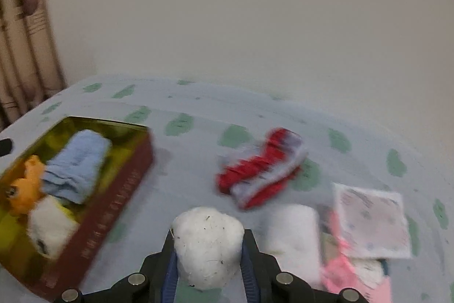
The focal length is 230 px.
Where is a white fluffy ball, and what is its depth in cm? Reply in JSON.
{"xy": [207, 246], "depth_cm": 9.9}
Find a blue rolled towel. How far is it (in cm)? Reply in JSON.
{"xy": [78, 161], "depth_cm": 26.3}
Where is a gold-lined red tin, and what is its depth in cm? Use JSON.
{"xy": [122, 193], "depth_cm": 24.1}
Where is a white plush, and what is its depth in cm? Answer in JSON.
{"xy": [48, 225], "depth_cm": 18.0}
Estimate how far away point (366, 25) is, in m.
0.25
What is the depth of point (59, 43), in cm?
59.3
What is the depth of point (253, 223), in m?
0.24
